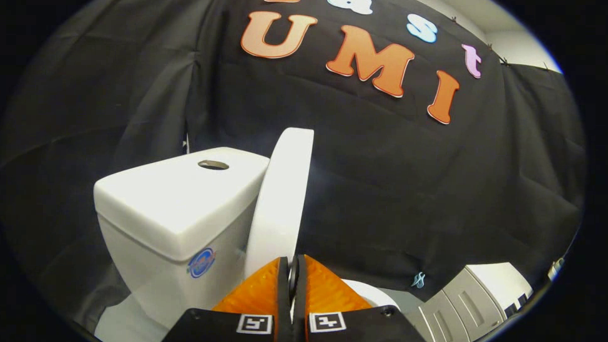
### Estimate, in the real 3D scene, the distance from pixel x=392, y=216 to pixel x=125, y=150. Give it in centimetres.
Roughly 148.6 centimetres in a straight line.

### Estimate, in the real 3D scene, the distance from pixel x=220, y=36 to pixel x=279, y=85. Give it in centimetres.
Roughly 52.9 centimetres in a straight line.

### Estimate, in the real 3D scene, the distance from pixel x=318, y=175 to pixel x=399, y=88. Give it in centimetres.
Roughly 69.8 centimetres in a straight line.

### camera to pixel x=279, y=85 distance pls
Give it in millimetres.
Close to 922 millimetres.

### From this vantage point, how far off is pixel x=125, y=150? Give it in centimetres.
Estimated at 62.9 centimetres.

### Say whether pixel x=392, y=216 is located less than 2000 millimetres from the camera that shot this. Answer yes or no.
Yes.

